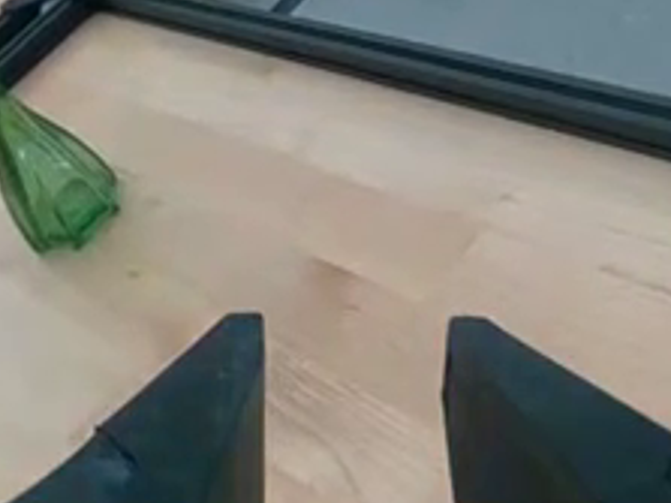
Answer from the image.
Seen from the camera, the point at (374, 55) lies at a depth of 54.7 centimeters.
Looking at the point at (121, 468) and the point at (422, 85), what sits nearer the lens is the point at (121, 468).
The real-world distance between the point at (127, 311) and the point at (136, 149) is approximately 13.5 centimeters.
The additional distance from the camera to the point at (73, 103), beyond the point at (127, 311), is 16.1 centimeters.
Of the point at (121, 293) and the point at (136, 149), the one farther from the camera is the point at (136, 149).
